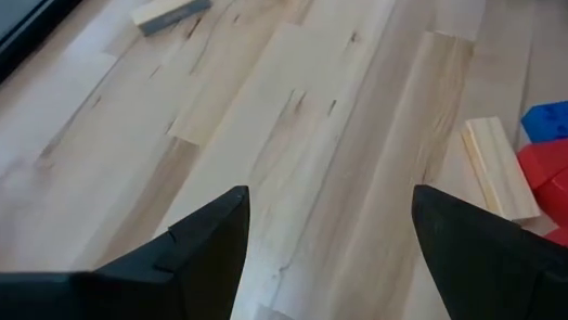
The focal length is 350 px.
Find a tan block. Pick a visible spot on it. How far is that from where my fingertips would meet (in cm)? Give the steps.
Where the fingertips would meet: pixel (330, 203), depth ≈ 11.0 cm
Tan block: pixel (499, 168), depth ≈ 23.6 cm
Ahead = object depth − fingertip depth = 23.6 − 11.0 = 12.6 cm
Right of the fingertips ≈ 12.6 cm
Down from the fingertips ≈ -0.1 cm
Distance = √(ahead² + right² + down²) = √(12.6² + 12.6² + (-0.1)²) = 17.8 cm
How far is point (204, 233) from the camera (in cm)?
7.3
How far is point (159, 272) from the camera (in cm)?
5.8
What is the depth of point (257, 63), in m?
0.317
